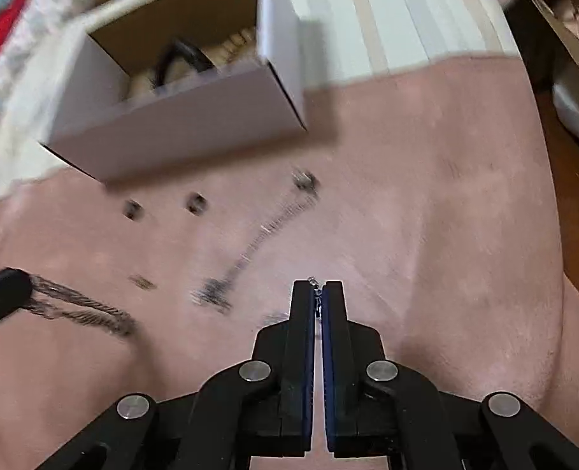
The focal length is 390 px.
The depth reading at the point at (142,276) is 0.258 m.
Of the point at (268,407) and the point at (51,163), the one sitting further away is the point at (51,163).
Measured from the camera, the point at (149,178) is 0.283 m away.
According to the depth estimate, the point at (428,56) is 0.237 m from the camera.
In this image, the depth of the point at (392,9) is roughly 0.260 m.
